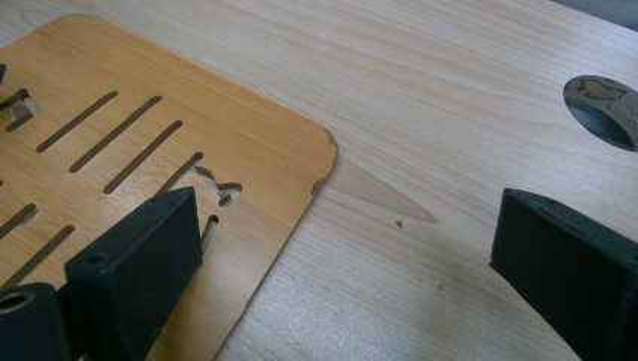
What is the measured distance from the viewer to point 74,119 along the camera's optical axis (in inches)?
4.63

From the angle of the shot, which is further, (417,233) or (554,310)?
(417,233)

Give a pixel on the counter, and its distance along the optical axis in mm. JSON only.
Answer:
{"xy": [422, 98], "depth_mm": 147}

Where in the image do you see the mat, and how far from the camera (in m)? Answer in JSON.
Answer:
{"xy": [152, 143], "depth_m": 0.116}

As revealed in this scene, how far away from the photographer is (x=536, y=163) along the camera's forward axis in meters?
0.135

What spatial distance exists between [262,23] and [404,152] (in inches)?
3.82

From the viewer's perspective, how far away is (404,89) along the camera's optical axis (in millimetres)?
149

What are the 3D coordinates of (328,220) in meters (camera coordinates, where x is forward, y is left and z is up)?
(0.111, -0.004, -0.014)

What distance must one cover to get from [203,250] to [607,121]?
0.188m

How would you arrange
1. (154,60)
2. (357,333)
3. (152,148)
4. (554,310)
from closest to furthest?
(554,310) → (357,333) → (152,148) → (154,60)

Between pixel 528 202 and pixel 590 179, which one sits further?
pixel 590 179

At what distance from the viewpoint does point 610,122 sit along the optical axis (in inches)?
6.05

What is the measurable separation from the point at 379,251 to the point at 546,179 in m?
0.080

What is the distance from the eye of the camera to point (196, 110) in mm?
126

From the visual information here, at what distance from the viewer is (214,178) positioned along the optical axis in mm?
112

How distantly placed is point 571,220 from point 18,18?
217 mm

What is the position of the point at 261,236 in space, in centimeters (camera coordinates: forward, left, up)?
(10.3, 1.8, -1.8)

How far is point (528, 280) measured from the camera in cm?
7.6

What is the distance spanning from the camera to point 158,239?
0.065m
